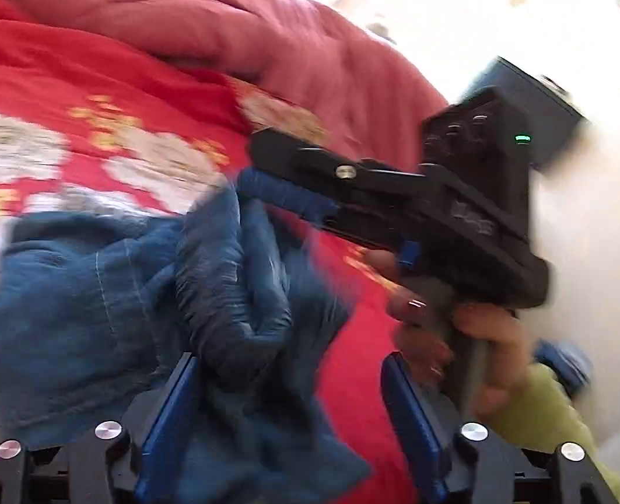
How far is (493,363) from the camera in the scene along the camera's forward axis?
0.184 m

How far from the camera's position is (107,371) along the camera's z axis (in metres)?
0.119

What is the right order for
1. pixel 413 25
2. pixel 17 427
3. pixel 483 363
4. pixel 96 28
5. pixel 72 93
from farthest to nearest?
pixel 413 25, pixel 96 28, pixel 72 93, pixel 483 363, pixel 17 427

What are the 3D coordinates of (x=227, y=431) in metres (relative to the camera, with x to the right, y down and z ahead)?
(-0.038, 0.085, 0.152)

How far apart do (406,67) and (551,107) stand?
1.836 m

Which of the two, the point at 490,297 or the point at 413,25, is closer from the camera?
the point at 490,297

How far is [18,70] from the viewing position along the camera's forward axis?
0.957ft

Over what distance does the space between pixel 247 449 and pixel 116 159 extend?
0.295 meters

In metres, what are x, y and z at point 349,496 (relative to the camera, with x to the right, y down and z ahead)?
(0.029, 0.163, 0.200)

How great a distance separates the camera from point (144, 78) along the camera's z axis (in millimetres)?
447

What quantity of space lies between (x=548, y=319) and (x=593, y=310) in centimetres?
29.5

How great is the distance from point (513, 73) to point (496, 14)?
2.036 ft

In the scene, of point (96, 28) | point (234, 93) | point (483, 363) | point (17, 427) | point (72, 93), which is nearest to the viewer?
point (17, 427)

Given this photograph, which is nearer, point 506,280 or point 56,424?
point 56,424

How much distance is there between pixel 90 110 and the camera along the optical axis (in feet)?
1.119

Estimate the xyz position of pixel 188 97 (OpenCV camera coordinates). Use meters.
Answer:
(-0.185, -0.244, 0.503)

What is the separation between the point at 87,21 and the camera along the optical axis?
378 mm

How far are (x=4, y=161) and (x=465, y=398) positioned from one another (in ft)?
1.208

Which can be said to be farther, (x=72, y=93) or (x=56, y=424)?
(x=72, y=93)

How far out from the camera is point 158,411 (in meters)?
0.079

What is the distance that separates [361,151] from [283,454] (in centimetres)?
62.4

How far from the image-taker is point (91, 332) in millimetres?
122

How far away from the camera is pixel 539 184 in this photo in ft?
6.003
